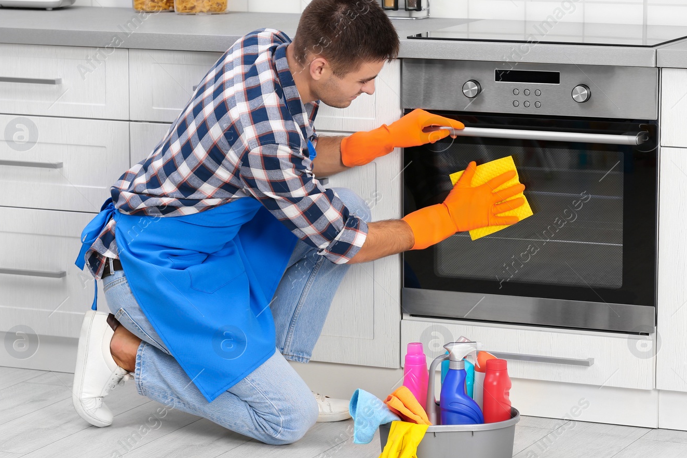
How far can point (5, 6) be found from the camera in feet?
18.9

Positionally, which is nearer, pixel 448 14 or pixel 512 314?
pixel 512 314

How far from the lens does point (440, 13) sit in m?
5.43

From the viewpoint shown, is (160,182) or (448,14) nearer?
(160,182)

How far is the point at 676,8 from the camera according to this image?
5.03 m

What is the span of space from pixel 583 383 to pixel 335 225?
2.65 ft

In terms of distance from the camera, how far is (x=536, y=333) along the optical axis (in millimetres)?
4494

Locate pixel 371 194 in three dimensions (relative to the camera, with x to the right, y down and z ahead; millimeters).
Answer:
(64, -79, 4604)

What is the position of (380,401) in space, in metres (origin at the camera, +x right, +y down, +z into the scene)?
(0.07, 0.34, 3.94)

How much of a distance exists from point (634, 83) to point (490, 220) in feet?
1.53

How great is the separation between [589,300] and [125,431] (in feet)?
3.62

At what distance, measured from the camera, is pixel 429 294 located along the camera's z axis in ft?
15.1

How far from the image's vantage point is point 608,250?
14.2 ft

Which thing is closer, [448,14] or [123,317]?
[123,317]

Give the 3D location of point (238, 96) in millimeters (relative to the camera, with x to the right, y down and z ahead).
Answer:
(-209, -264, 3933)

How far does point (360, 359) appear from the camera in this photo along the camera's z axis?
15.7ft

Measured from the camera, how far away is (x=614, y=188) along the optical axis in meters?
4.26

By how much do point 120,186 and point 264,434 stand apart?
2.07 feet

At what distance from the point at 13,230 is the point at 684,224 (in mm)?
1846

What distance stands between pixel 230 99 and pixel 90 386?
0.90 m

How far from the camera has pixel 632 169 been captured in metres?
4.22
